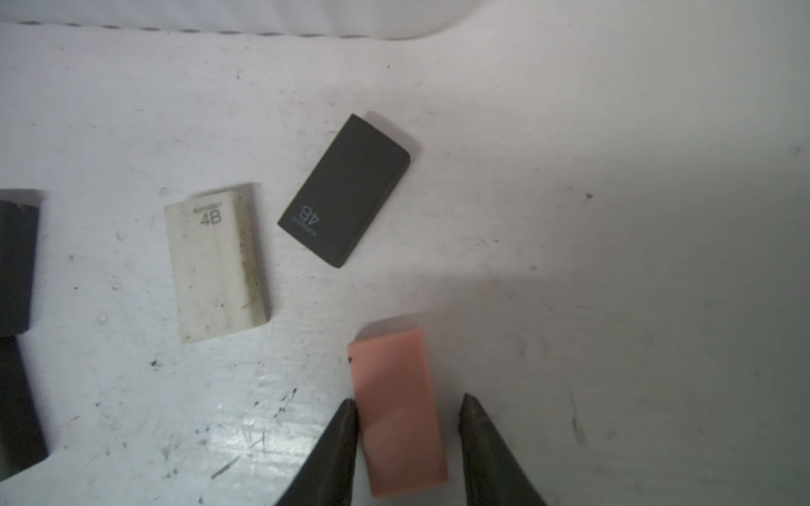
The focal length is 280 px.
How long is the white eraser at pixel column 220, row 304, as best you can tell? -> Around 44 mm, longest side.
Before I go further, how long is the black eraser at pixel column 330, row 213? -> 44 mm.
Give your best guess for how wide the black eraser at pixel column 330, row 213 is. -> Best guess: 25 mm.
